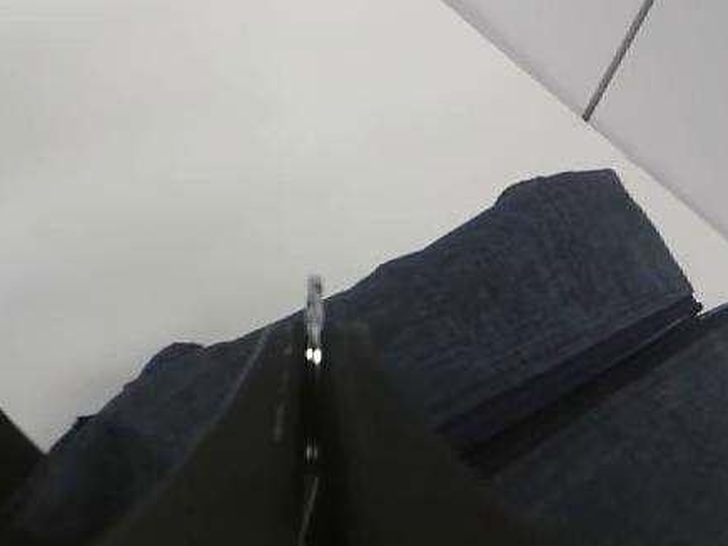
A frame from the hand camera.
Which one is closer up, the spot at <490, 142> or the spot at <351, 336>?
[A] the spot at <351, 336> [B] the spot at <490, 142>
Answer: A
need distance the spot at <87, 389> to the spot at <112, 313>
[A] 46 mm [B] 21 mm
Answer: A
Quick one: depth of the spot at <19, 199>?
[A] 459 mm [B] 729 mm
Answer: A
How far is the spot at <19, 199> from the spot at <490, 142>?
[A] 306 mm [B] 190 mm
Answer: A
closer one? the spot at <112, 313> / the spot at <667, 227>
[A] the spot at <667, 227> [B] the spot at <112, 313>
Answer: B
Camera-wise, the spot at <705, 291> or the spot at <87, 389>, which is closer?
[A] the spot at <705, 291> [B] the spot at <87, 389>
Answer: B
The spot at <351, 336> is how far from the spot at <667, 227>?
[A] 285 mm [B] 471 mm
Answer: B
